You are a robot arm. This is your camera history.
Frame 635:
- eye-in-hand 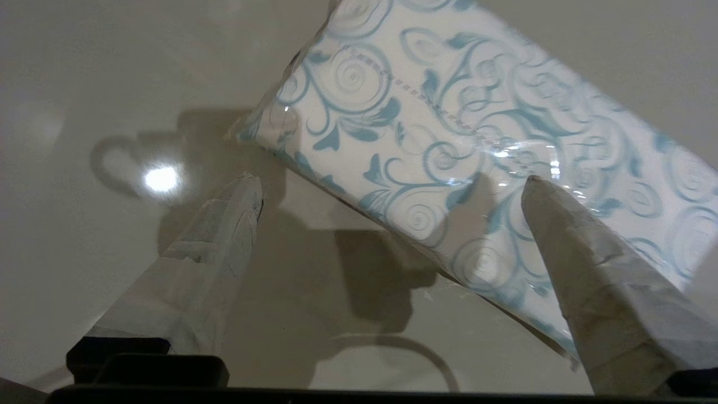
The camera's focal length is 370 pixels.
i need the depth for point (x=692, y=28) Point (x=692, y=28) sits about 22.0 cm away.
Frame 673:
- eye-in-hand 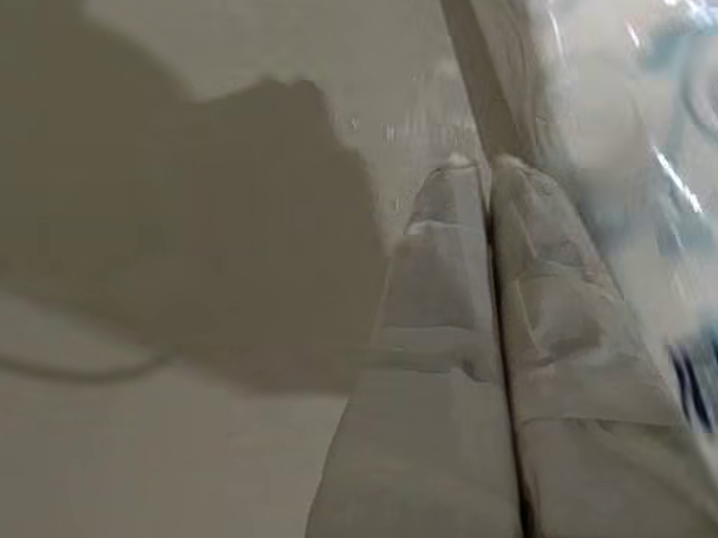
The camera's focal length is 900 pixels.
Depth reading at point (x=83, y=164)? Approximately 39.5 cm.
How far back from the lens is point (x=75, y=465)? Estimated at 42.8 cm.
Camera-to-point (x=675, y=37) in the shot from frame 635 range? I'd estimate 21.6 cm.
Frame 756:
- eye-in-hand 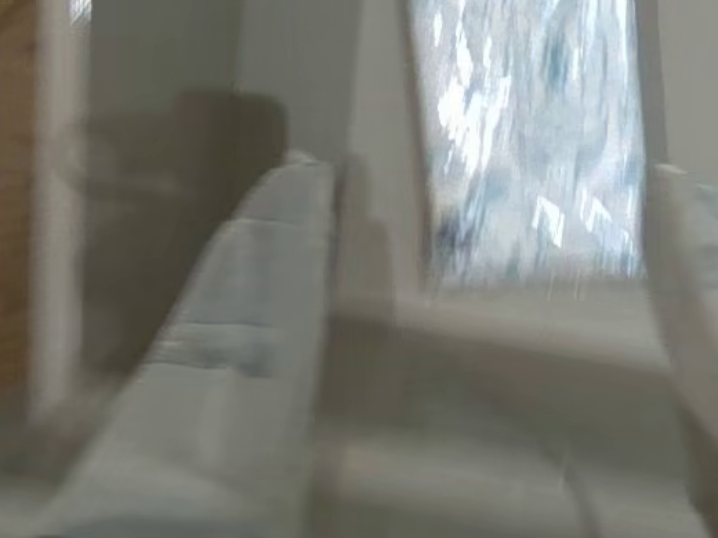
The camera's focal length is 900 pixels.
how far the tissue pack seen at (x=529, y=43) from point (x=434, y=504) That's roughly 20.1 cm.
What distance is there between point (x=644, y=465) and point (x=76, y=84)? They're about 25.0 cm apart.
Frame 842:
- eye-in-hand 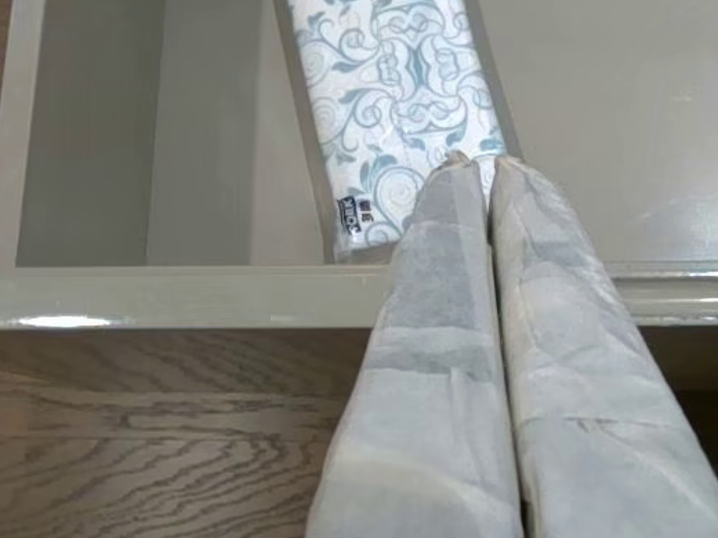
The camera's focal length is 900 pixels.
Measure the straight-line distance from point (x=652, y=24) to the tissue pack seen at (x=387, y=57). It's about 16.4 cm.
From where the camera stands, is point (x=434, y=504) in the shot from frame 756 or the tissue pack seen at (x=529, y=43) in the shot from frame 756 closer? Point (x=434, y=504) in the shot from frame 756 is the nearer one.
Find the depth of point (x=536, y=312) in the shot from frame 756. Its depth is about 45.6 cm.
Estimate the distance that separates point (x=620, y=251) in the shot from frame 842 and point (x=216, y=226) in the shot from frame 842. Estimated: 23.0 cm.
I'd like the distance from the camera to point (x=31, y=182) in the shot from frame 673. 39.6 cm from the camera.
